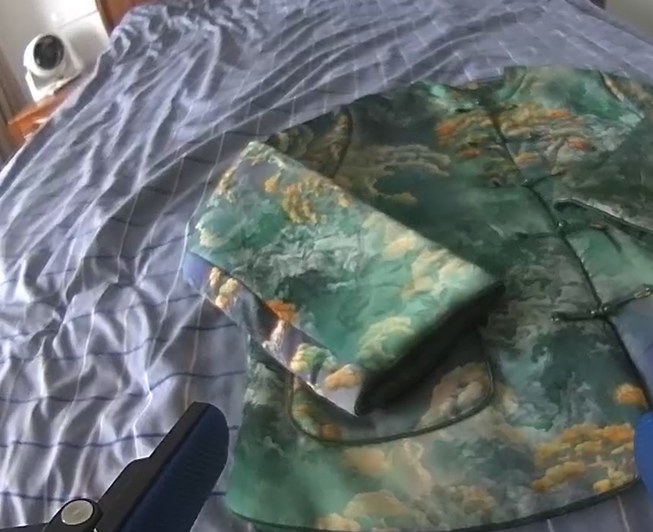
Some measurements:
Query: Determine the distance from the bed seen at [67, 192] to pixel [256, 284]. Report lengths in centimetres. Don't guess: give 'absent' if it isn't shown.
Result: 54.0
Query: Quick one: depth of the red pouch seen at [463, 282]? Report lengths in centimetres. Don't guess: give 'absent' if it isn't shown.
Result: absent
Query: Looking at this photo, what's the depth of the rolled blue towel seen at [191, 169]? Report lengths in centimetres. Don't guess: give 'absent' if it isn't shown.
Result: absent
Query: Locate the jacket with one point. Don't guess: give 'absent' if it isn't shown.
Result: [512, 302]
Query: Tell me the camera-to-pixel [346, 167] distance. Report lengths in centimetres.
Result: 53.7
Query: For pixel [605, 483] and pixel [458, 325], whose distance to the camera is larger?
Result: pixel [458, 325]
